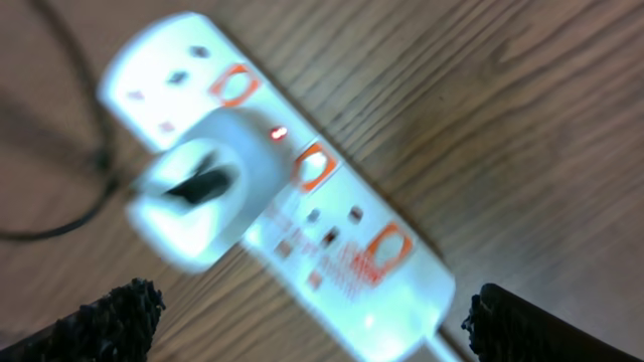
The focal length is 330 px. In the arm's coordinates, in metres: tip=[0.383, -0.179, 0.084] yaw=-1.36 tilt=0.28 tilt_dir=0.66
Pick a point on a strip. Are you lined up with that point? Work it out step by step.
Strip: pixel (346, 241)
Going straight down, the gripper lands at: (336, 227)
Gap right in the picture ≈ 0.006 m
Gap up in the picture ≈ -0.007 m
Picture right, in the arm's axes = (cos(yaw), sin(yaw)) = (cos(-1.36), sin(-1.36)) = (0.209, -0.978)
Picture up, in the arm's axes = (-sin(yaw), cos(yaw)) = (0.978, 0.209)
Move = gap right × picture right + gap up × picture up = 0.006 × (0.209, -0.978) + (-0.007) × (0.978, 0.209) = (-0.006, -0.007) m
Target = tip + move = (0.383, -0.179) + (-0.006, -0.007) = (0.377, -0.186) m
Distance to move = √((-0.006)² + (-0.007)²) = 0.009 m
Lined up (within 0.02 m)? 0.009 < 0.02, so yes
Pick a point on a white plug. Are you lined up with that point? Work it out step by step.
White plug: pixel (196, 205)
Going straight down, the gripper lands at: (336, 227)
Gap right in the picture ≈ -0.049 m
Gap up in the picture ≈ 0.020 m
Picture right, in the arm's axes = (cos(yaw), sin(yaw)) = (cos(-1.36), sin(-1.36)) = (0.209, -0.978)
Picture up, in the arm's axes = (-sin(yaw), cos(yaw)) = (0.978, 0.209)
Move = gap right × picture right + gap up × picture up = -0.049 × (0.209, -0.978) + 0.020 × (0.978, 0.209) = (0.009, 0.052) m
Target = tip + move = (0.383, -0.179) + (0.009, 0.052) = (0.392, -0.127) m
Distance to move = √(0.009² + 0.052²) = 0.053 m
Lined up (within 0.02 m)? 0.053 ≥ 0.02, so no
